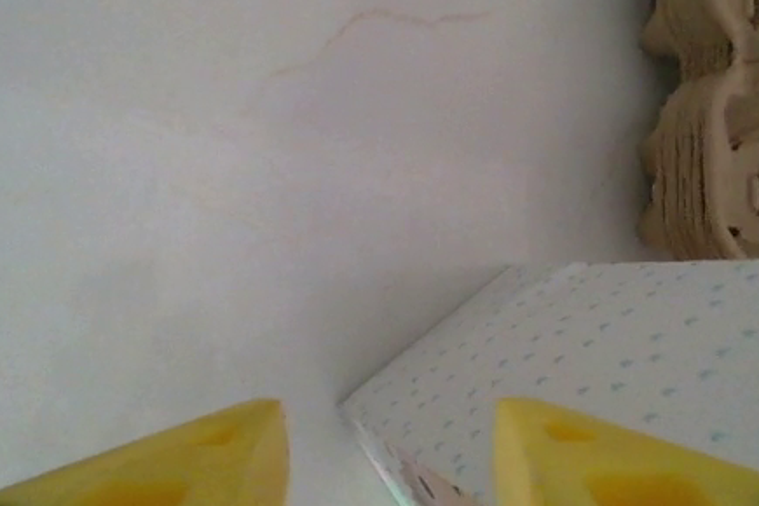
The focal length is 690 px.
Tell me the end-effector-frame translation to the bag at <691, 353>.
Right: 7.8 centimetres, down: 4.5 centimetres, forward: 7.0 centimetres
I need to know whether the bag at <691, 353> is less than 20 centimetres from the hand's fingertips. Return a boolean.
True
